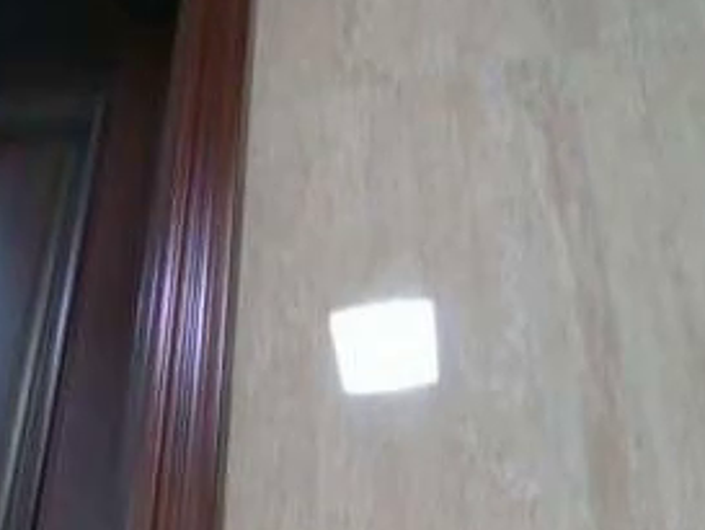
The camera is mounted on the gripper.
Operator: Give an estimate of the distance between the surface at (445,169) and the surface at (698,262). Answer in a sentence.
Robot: Between the surface at (445,169) and the surface at (698,262), the distance is 6.9 inches.
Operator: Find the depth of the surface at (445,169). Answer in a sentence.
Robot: From the lens, the surface at (445,169) is about 24.8 inches away.
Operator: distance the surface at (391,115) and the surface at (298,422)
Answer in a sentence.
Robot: A straight line from the surface at (391,115) to the surface at (298,422) would be 8.6 inches long.
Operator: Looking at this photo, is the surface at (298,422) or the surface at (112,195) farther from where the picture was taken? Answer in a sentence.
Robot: When the surface at (298,422) and the surface at (112,195) are compared by camera distance, the farther is the surface at (112,195).
